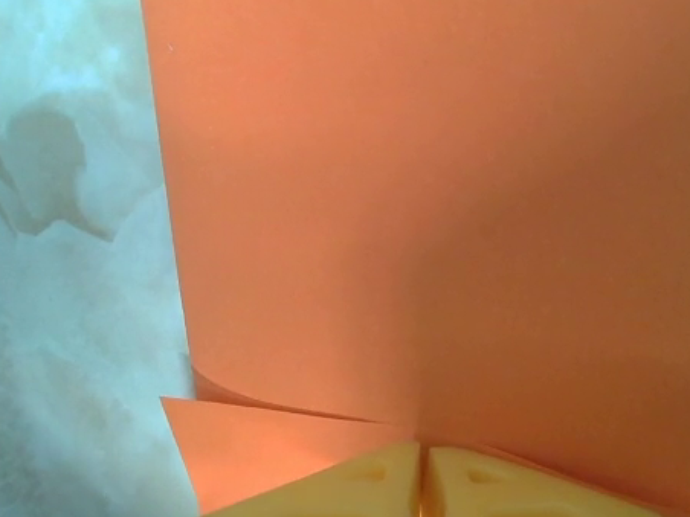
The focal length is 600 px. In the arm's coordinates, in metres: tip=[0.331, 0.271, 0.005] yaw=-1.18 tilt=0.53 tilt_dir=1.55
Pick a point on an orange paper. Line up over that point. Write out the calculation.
Orange paper: at (498, 125)
Going straight down, the gripper lands at: (433, 469)
Gap right in the picture ≈ 0.011 m
Gap up in the picture ≈ 0.053 m
Picture right, in the arm's axes = (cos(yaw), sin(yaw)) = (cos(-1.18), sin(-1.18)) = (0.381, -0.925)
Picture up, in the arm's axes = (-sin(yaw), cos(yaw)) = (0.925, 0.381)
Move = gap right × picture right + gap up × picture up = 0.011 × (0.381, -0.925) + 0.053 × (0.925, 0.381) = (0.053, 0.010) m
Goal = tip + move = (0.331, 0.271) + (0.053, 0.010) = (0.384, 0.281) m
Length of the move = √(0.053² + 0.010²) = 0.054 m
Lined up before the move (within 0.02 m)? 0.054 ≥ 0.02, so no
